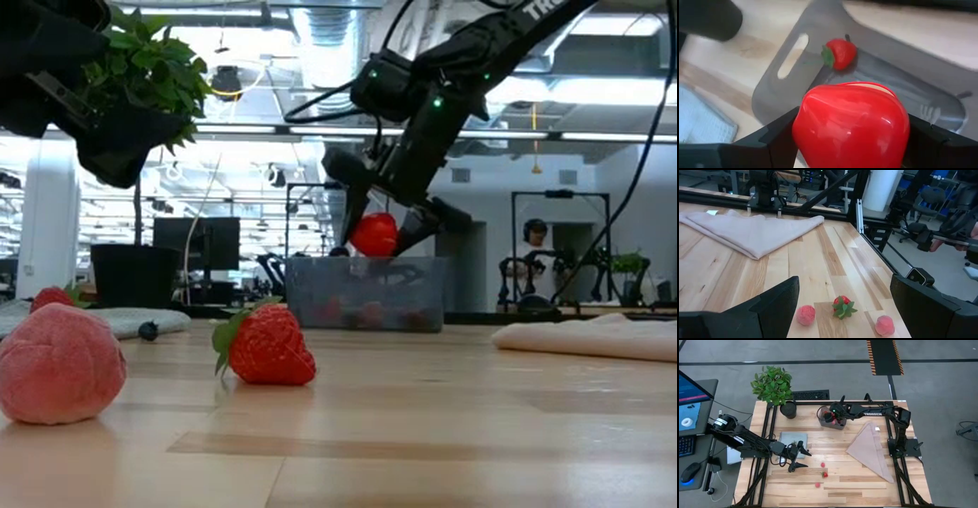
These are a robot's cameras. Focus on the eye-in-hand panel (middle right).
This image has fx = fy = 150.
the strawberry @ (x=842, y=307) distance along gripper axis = 0.11 m.
